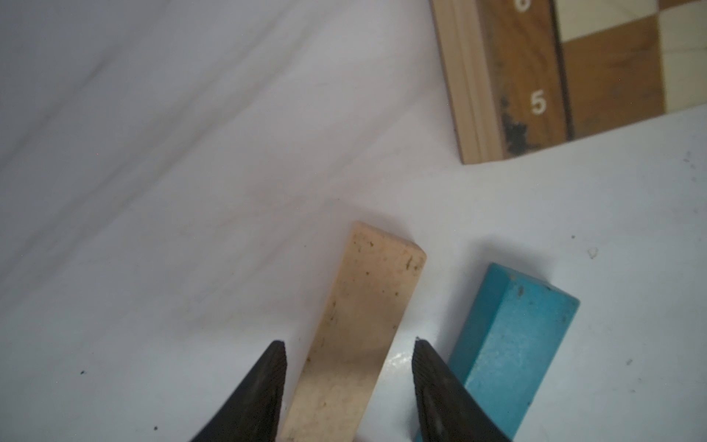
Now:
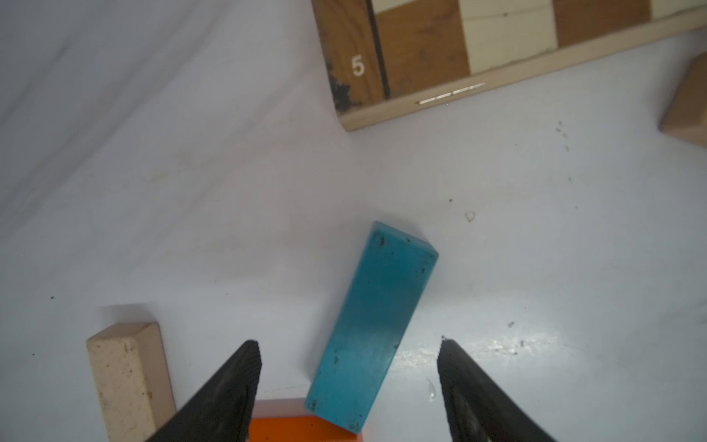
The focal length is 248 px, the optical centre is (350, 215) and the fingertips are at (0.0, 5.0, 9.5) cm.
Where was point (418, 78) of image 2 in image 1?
[607, 117]
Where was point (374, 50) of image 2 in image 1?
[558, 85]
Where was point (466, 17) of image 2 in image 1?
[666, 49]
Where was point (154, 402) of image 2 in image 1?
out of view
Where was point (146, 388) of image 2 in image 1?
out of view
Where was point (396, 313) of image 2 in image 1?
[533, 367]
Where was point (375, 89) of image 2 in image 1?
[557, 129]
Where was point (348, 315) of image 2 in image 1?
[478, 373]
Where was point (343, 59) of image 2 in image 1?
[521, 94]
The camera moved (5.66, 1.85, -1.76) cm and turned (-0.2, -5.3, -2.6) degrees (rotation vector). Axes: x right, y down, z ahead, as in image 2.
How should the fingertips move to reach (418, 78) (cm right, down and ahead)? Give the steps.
In image 1: (607, 117)
Lens distortion: small
Without the rotation = (607, 117) rotated by (0.2, 5.3, 2.6) degrees = (665, 119)
Shift in x = 665 − 418 = 247 px
Pixels from centre = 665 − 350 = 315 px
Depth = (focal length × move right − pixels from centre × move ahead) / shift = (248 × 5.66 − 315 × (-1.76)) / 247 = (1403.68 − (-554.4)) / 247 = 1958.08 / 247 = 7.9 cm
Right of the camera ≈ 2.2 cm
Down from the camera ≈ -4.1 cm
From the fingertips = (right, down, depth) − fingertips = (2.2, -4.1, 7.9) − (0.0, 5.0, 9.5) = (2.2, -9.1, -1.6) cm
Between the fingers? no
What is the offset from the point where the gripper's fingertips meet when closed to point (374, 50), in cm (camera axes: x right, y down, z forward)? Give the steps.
In image 1: (558, 85)
Lens distortion: small
Without the rotation = (558, 85) rotated by (0.2, 5.3, 2.6) degrees = (607, 83)
Shift in x = 607 − 374 = 233 px
Pixels from centre = 607 − 350 = 257 px
Depth = (focal length × move right − pixels from centre × move ahead) / shift = (248 × 5.66 − 257 × (-1.76)) / 233 = (1403.68 − (-452.32)) / 233 = 1856 / 233 = 8.0 cm
Right of the camera ≈ 0.8 cm
Down from the camera ≈ -4.9 cm
From the fingertips = (right, down, depth) − fingertips = (0.8, -4.9, 8.0) − (0.0, 5.0, 9.5) = (0.8, -9.9, -1.5) cm
Between the fingers? no
